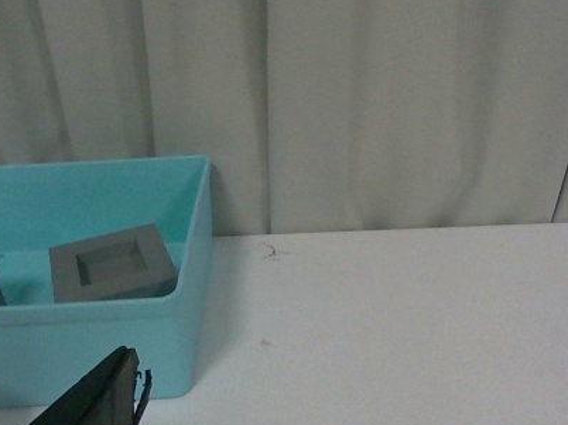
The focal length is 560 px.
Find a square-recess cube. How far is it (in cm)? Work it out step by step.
Pixel: (125, 264)
Endpoints: (51, 271), (170, 258)
Apparent span = √((170 - 51)² + (271 - 258)²) = 120 px
True span ≈ 9.3 cm
Distance = focal length · true span / apparent span = 560 · 9.3 / 120 = 43.4 cm
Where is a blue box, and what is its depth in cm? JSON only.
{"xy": [16, 353], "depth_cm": 39.0}
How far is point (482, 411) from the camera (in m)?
0.416
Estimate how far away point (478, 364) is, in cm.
45.7
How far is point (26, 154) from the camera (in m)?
0.564
